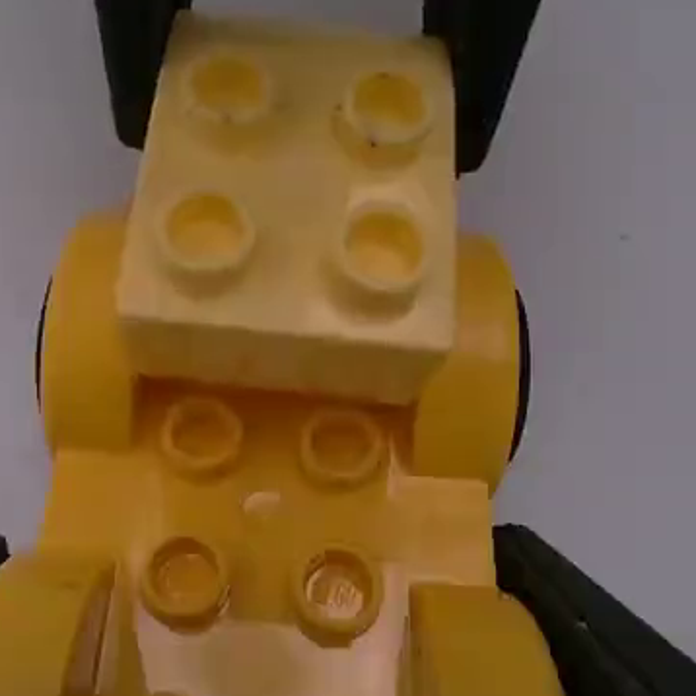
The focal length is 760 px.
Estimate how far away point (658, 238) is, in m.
0.137
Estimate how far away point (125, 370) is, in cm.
8.7
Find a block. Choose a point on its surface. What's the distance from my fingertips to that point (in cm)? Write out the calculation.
Where the fingertips would meet: pixel (251, 572), depth ≈ 9.5 cm
Block: pixel (290, 261), depth ≈ 7.4 cm
Forward = object depth - fingertip depth = 7.4 - 9.5 = -2.1 cm
Right of the fingertips ≈ 0.4 cm
Down from the fingertips ≈ -3.8 cm
Distance = √(forward² + right² + down²) = √((-2.1)² + 0.4² + (-3.8)²) = 4.4 cm
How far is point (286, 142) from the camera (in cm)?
7.9
